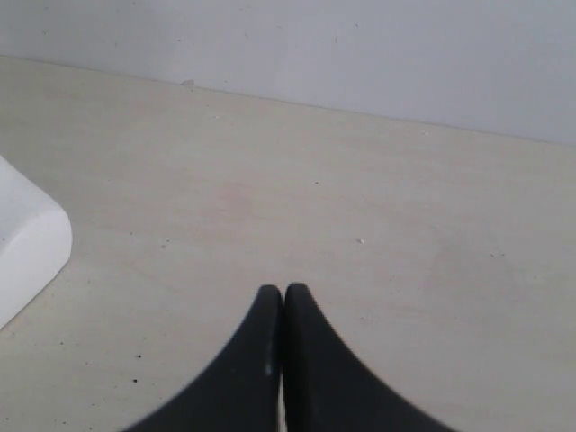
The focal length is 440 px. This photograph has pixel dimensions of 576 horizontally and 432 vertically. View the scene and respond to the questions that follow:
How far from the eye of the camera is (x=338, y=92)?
0.669m

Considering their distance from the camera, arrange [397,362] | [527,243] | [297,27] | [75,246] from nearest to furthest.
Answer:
[397,362] < [75,246] < [527,243] < [297,27]

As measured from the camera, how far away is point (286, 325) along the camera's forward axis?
0.094m

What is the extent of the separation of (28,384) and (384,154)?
0.462 metres

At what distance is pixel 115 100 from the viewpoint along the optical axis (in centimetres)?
63.2

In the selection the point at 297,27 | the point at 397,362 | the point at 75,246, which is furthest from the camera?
the point at 297,27

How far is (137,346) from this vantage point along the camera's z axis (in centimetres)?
31.1

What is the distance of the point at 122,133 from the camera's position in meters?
0.557

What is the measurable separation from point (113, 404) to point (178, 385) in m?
0.040

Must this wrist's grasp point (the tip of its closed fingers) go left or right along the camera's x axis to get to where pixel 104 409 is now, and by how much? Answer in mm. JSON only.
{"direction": "left", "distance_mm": 110}

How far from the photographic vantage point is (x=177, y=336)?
0.322 metres

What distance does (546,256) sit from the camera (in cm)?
44.9

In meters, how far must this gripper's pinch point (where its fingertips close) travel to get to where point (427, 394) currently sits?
0.233

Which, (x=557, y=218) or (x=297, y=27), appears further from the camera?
(x=297, y=27)

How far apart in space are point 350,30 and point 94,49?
15.14 inches

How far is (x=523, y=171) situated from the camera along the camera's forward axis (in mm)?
595

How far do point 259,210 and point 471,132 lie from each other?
39.9cm

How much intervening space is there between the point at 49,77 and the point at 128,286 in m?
0.462

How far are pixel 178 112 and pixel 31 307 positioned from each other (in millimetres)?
356

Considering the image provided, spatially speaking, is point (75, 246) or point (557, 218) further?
point (557, 218)

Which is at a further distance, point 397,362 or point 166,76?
point 166,76

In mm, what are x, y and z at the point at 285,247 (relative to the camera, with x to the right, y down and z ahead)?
(-1, 46, 414)

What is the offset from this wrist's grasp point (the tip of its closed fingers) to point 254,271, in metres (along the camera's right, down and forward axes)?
(-0.028, 0.031, 0.264)

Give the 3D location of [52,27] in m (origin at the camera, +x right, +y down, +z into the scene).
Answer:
(-0.348, -0.254, 0.665)

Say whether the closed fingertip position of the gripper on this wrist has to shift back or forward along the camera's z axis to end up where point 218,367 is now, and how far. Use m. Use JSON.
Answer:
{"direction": "back", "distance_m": 0.043}

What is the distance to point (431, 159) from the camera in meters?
0.595

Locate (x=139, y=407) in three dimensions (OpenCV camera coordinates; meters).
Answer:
(-0.091, 0.129, 0.277)
